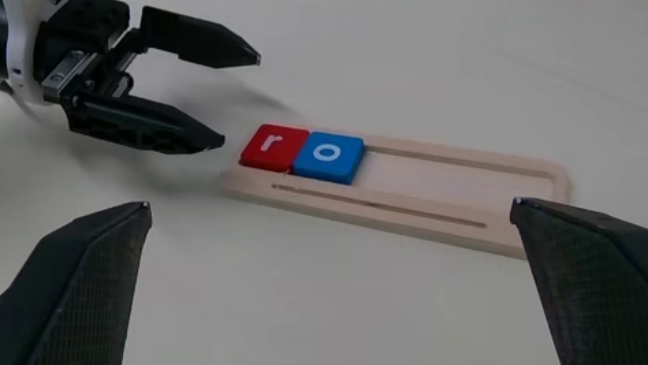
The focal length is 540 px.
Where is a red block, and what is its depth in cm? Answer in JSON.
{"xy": [275, 146], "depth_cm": 29.8}
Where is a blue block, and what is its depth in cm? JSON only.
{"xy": [330, 157], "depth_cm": 28.7}
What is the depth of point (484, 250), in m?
0.241
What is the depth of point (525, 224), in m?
0.101
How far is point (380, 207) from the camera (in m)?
0.265
